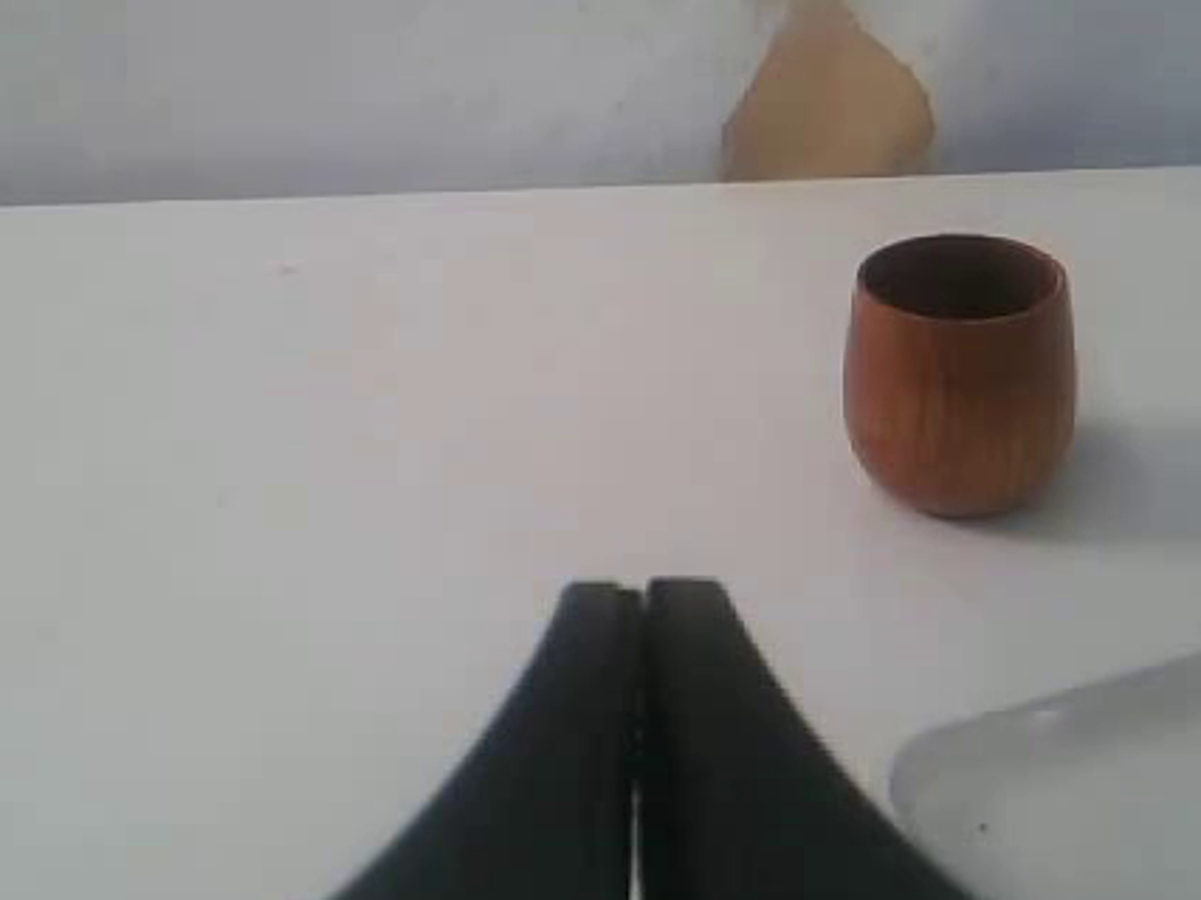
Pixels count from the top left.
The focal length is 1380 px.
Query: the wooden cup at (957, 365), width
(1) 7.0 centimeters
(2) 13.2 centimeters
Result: (1) 7.0 centimeters
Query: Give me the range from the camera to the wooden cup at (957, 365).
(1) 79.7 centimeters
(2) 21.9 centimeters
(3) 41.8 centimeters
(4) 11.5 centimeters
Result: (3) 41.8 centimeters
